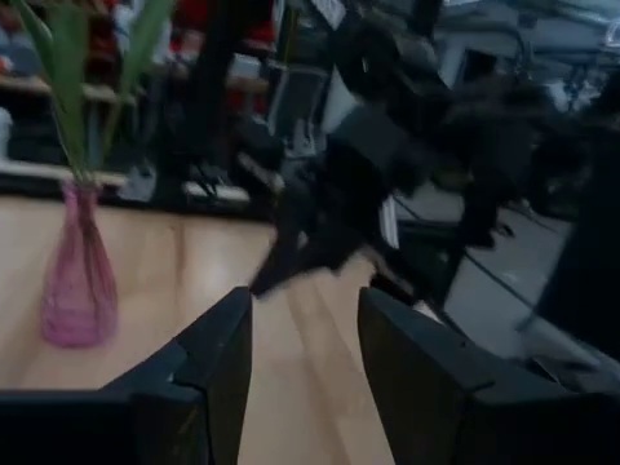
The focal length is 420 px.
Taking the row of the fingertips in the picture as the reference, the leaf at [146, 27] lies above it.
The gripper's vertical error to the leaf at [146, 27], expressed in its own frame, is 95 mm up.
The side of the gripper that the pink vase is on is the left.
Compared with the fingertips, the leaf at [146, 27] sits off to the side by 102 mm to the left.
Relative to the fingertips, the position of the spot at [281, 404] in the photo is lower.
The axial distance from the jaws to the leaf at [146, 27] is 240 mm.
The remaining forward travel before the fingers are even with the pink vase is 233 mm.
